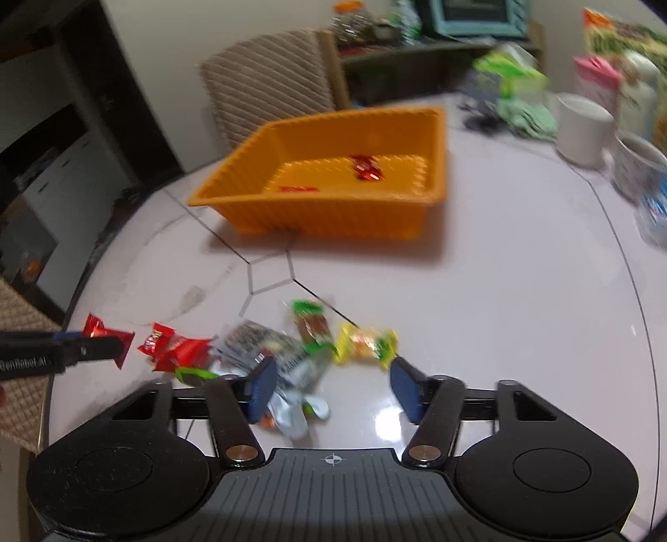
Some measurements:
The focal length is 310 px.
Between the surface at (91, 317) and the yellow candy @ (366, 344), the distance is 23 cm.
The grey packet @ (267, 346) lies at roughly 23 cm from the camera.
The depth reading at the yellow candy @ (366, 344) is 22 cm.
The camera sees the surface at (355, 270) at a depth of 29 cm.
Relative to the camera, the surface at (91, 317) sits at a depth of 20 cm.
